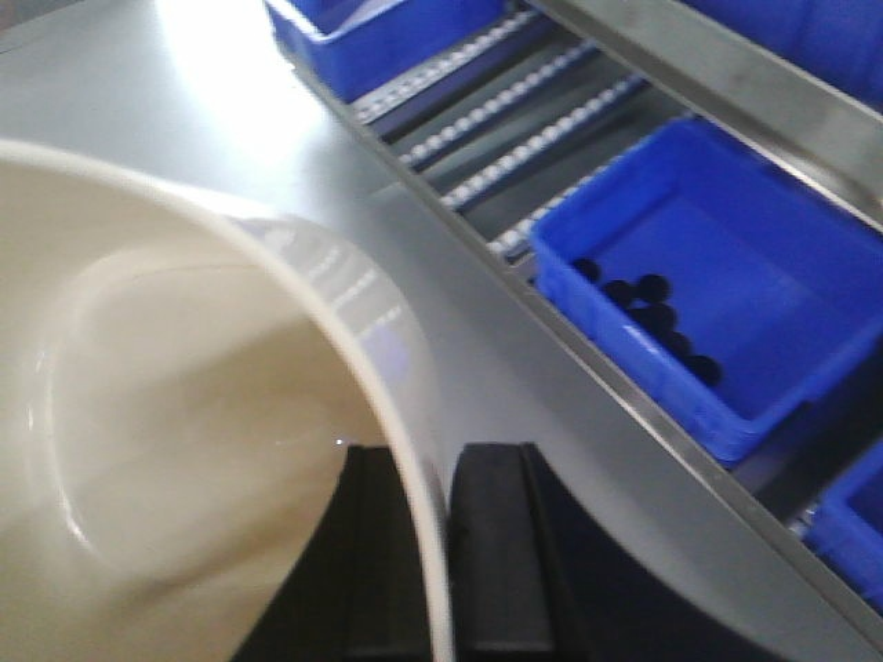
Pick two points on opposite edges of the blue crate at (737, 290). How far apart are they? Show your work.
True span: about 37.2 cm
Opposite edges: (608, 168), (838, 385)
Apparent span = sqrt((838 - 608)^2 + (385 - 168)^2) = 316 px
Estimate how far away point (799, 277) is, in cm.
96.1
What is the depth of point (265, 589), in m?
0.160
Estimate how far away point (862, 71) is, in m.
0.520
